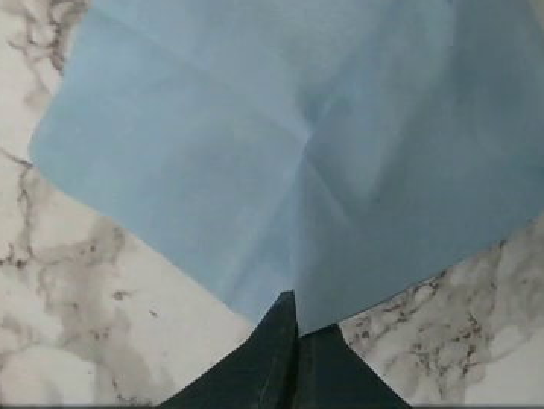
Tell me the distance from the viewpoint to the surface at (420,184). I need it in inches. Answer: In camera coordinates, the surface at (420,184) has a depth of 6 inches.
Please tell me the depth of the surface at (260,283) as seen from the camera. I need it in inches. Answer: Relative to the camera, the surface at (260,283) sits at a depth of 8 inches.
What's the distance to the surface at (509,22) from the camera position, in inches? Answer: The surface at (509,22) sits 5 inches from the camera.
